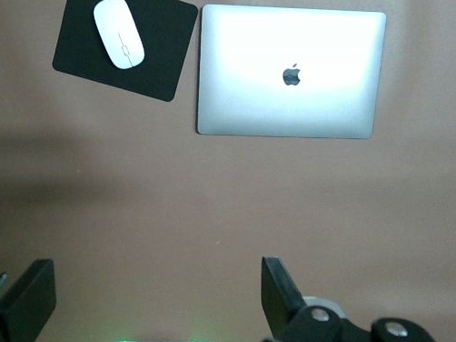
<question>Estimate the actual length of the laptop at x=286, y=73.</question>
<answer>30.2 centimeters.</answer>
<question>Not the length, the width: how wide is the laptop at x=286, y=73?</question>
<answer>21.0 centimeters.</answer>
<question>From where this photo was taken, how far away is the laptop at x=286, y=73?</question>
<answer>58.6 centimeters.</answer>
